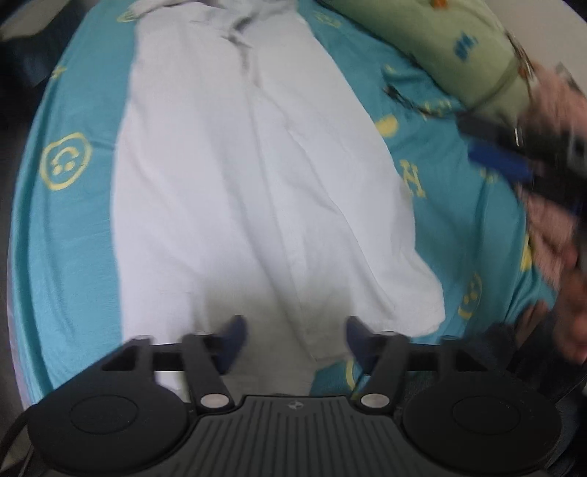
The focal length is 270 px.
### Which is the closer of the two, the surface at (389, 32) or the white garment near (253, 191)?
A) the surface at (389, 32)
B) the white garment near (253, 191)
B

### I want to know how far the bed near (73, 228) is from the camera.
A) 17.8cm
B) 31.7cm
A

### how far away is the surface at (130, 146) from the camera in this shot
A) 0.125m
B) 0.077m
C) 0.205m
C

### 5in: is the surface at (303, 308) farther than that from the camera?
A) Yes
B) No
A

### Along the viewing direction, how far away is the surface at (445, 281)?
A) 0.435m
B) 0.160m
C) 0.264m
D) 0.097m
C

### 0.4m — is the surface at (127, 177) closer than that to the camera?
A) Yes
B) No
A

